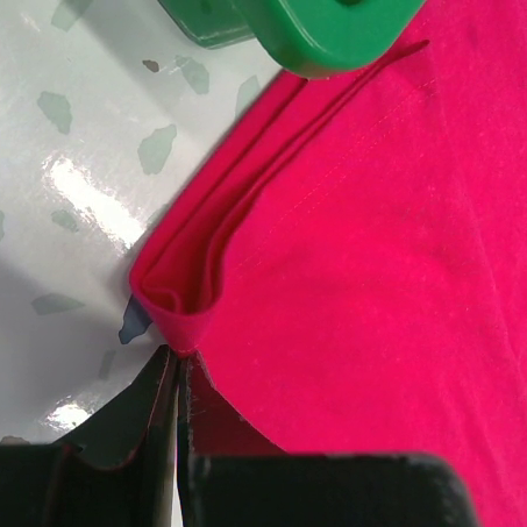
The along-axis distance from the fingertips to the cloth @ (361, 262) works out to 1.9 inches.
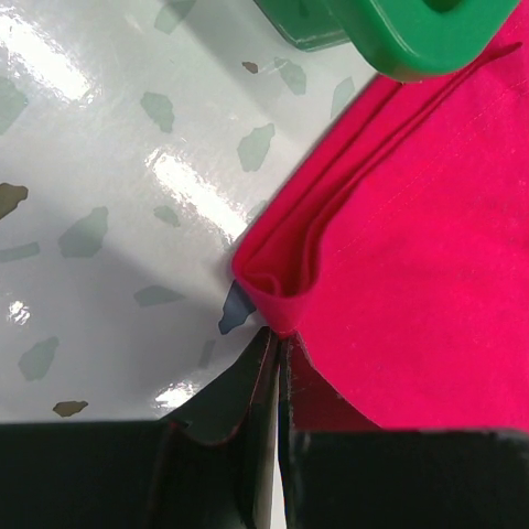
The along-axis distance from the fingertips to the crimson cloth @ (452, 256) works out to 1.8 inches.
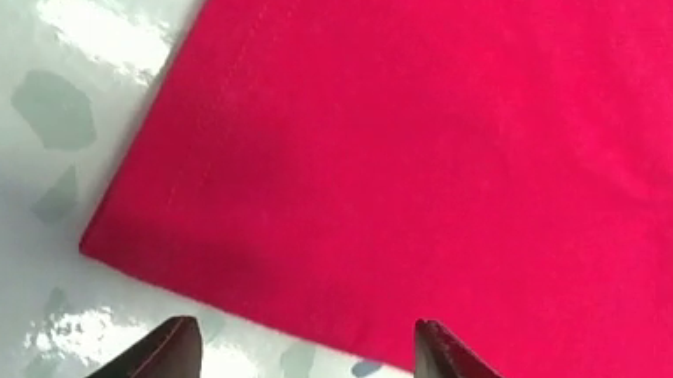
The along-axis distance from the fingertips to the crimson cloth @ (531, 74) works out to 4.2 inches.
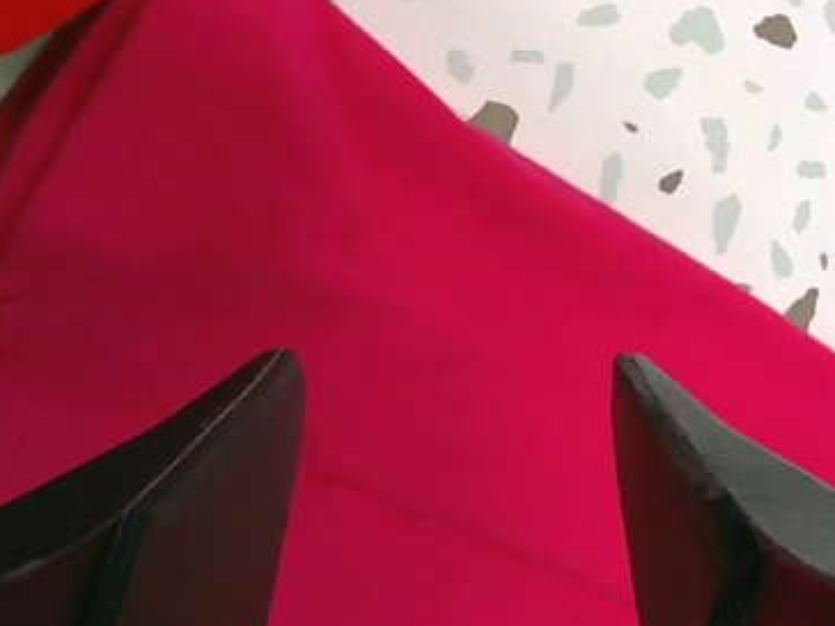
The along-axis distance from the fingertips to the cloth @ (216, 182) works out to 2.3 inches.
